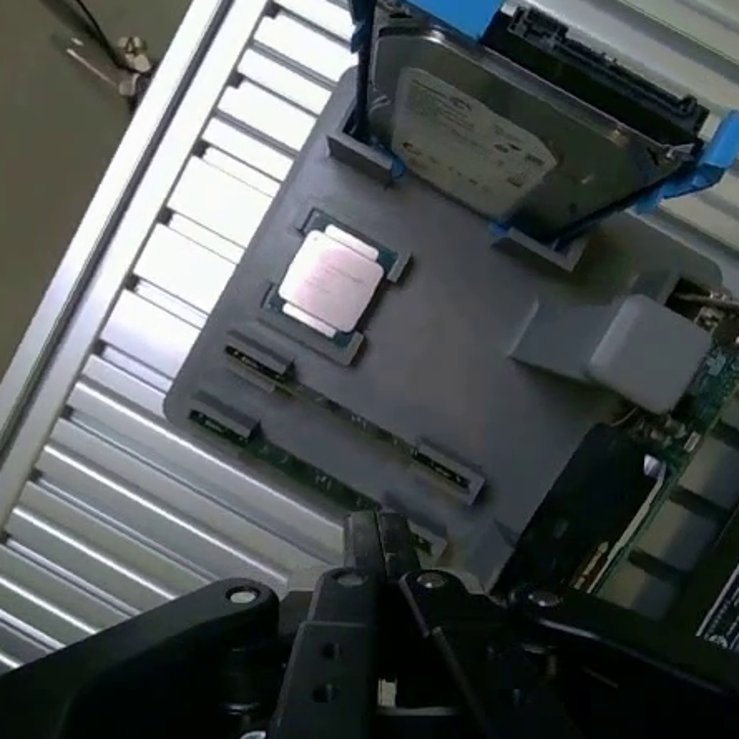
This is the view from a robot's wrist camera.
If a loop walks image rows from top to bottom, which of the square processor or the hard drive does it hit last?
The square processor
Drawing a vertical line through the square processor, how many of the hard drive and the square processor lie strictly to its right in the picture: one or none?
One
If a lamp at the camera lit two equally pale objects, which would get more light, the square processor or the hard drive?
The hard drive
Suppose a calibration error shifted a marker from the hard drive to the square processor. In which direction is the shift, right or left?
Left
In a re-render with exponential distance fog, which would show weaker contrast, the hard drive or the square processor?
The square processor
